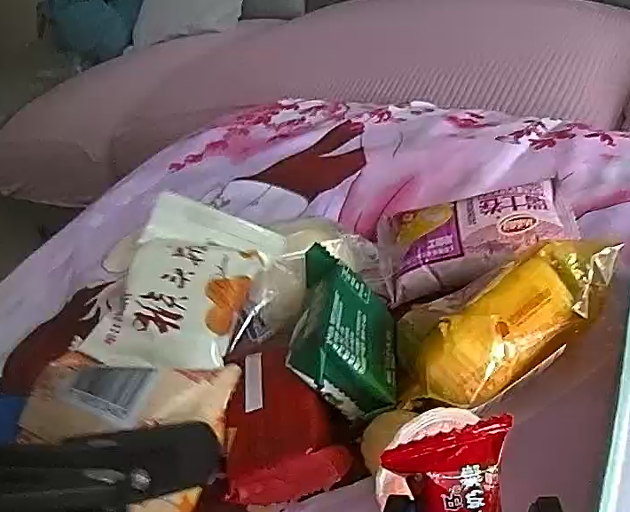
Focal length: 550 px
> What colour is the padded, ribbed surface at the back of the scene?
Dusty pink
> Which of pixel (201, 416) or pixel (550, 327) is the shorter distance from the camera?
pixel (201, 416)
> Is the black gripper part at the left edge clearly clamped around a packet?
No, it is in front of the pile and isn't visibly clamped around a packet.
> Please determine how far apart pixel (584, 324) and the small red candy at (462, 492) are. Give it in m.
0.122
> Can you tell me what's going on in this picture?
An assortment of colourful wrapped snack packets is piled on a pink and purple fabric with an illustrated print, with black gripper parts visible at the edge of the view.
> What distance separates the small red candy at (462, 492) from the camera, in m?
0.103
